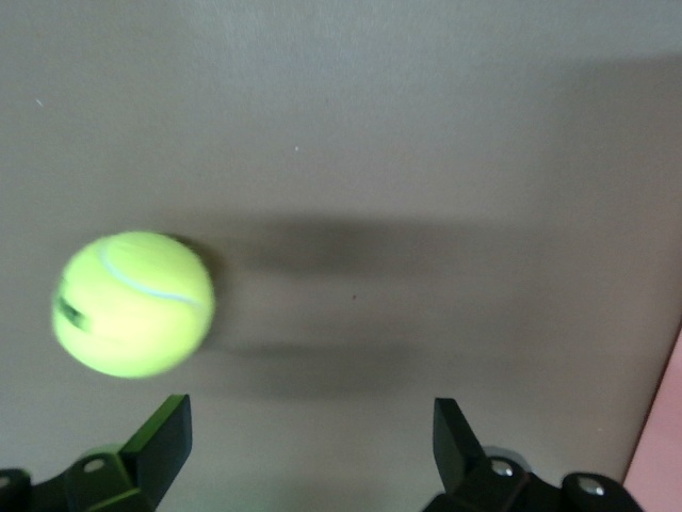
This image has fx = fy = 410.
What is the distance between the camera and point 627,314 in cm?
23.0 centimeters
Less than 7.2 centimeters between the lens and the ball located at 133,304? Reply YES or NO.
NO
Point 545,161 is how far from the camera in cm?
20.5 centimeters
